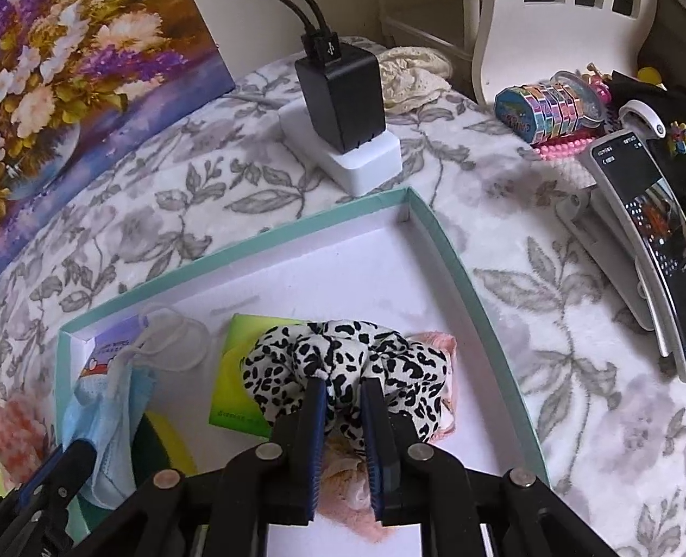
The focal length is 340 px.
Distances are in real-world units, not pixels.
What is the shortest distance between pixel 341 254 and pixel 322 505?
0.473 feet

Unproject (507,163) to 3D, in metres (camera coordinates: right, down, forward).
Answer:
(0.128, -0.091, 0.228)

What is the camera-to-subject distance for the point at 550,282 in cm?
17.8

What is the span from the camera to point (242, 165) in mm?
275

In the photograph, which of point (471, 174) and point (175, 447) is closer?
point (175, 447)

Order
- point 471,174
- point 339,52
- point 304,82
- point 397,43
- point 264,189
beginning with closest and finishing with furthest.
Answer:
point 339,52 → point 304,82 → point 471,174 → point 264,189 → point 397,43

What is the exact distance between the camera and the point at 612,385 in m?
0.141

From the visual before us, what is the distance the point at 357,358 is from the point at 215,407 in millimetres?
83

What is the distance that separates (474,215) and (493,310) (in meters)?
0.069

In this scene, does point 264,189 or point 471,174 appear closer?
point 471,174

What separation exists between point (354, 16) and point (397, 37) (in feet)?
0.246

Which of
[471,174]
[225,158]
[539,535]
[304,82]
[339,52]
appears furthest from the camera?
[225,158]

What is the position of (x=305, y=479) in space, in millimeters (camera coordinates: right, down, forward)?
(-8, 45, 66)

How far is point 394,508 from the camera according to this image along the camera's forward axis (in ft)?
0.194

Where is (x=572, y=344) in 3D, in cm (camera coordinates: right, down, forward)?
(13.3, 3.6, 15.8)

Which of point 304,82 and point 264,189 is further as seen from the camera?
point 264,189

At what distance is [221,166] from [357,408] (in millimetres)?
252

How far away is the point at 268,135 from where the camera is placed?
288 mm

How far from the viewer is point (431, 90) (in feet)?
0.810

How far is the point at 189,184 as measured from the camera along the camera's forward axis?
27.9 cm

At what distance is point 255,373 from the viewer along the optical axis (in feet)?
0.454

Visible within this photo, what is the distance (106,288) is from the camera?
9.66 inches

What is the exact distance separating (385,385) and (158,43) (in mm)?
420
